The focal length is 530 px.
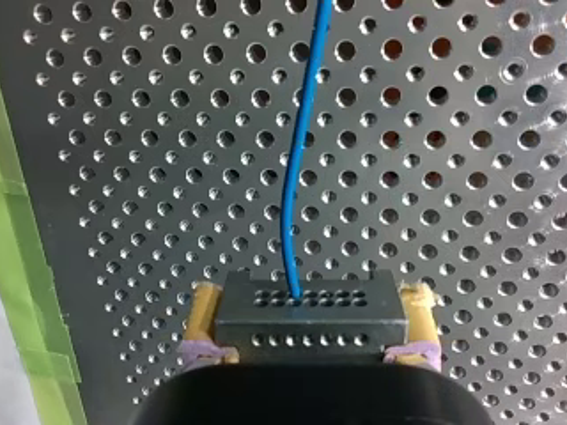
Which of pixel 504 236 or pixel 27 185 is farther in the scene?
pixel 27 185

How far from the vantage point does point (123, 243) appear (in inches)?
11.98

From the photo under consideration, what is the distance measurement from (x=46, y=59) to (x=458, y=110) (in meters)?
0.192

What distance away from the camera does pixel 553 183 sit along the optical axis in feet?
0.773

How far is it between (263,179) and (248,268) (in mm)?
56

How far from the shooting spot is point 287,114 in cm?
24.7

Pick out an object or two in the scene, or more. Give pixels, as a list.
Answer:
- blue cable [293,177]
- black connector [309,324]

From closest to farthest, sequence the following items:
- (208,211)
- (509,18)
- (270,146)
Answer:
1. (509,18)
2. (270,146)
3. (208,211)

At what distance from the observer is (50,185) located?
296mm

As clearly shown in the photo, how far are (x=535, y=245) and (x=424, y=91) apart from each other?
9.3 centimetres

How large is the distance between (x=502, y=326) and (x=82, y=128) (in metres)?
0.239

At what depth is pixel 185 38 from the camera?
24.2 centimetres

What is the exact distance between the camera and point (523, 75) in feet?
0.716

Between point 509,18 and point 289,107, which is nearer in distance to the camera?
point 509,18

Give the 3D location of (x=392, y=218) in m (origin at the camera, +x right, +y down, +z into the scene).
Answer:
(0.055, 0.003, 0.265)

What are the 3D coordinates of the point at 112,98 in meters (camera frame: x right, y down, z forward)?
(-0.082, -0.055, 0.263)

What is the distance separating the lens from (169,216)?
0.949ft

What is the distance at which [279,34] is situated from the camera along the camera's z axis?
23.4 cm
